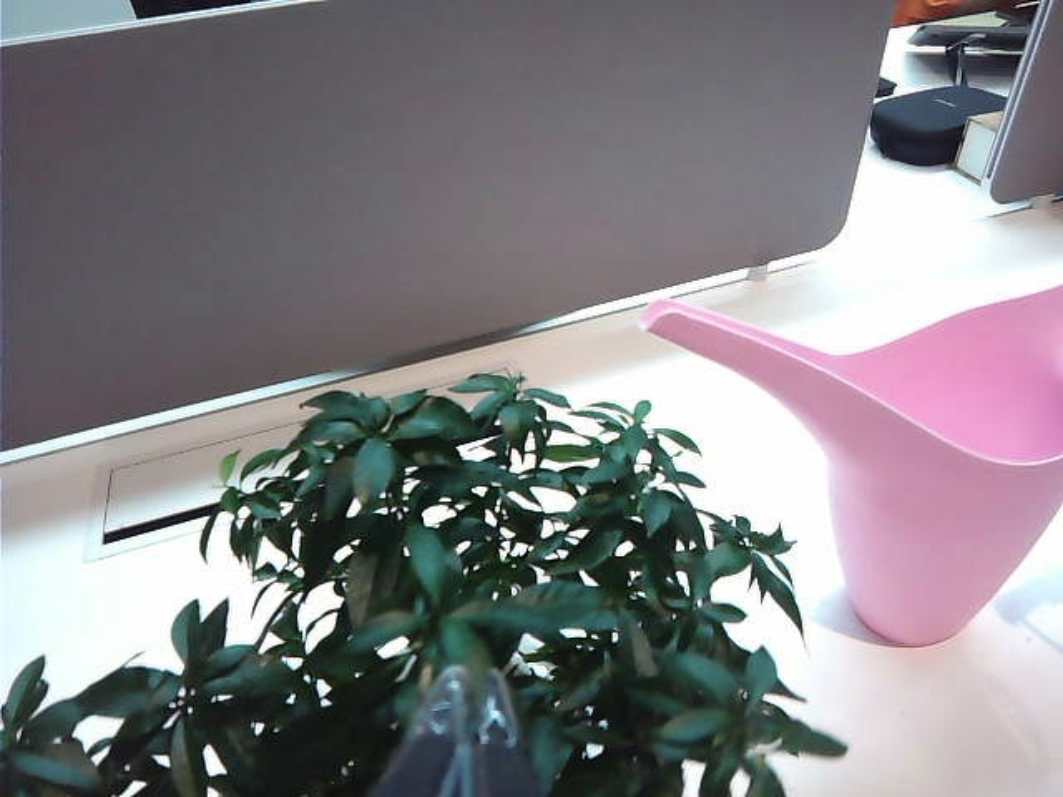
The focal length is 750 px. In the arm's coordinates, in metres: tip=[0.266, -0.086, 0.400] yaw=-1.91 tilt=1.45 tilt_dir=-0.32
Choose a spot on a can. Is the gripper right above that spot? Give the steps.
Can: pixel (930, 482)
Spot straight below the gripper: below the picture
Offset right in the picture ≈ 0.191 m
Offset up in the picture ≈ 0.246 m
Picture right, in the arm's axes = (cos(yaw), sin(yaw)) = (cos(-1.91), sin(-1.91)) = (-0.333, -0.943)
Picture up, in the arm's axes = (-sin(yaw), cos(yaw)) = (0.943, -0.333)
Move = offset right × picture right + offset up × picture up = 0.191 × (-0.333, -0.943) + 0.246 × (0.943, -0.333) = (0.168, -0.262) m
Goal = tip + move = (0.266, -0.086) + (0.168, -0.262) = (0.434, -0.348) m
Distance to move = √(0.168² + (-0.262)²) = 0.311 m
Lined up (within 0.02 m)? 0.311 ≥ 0.02, so no
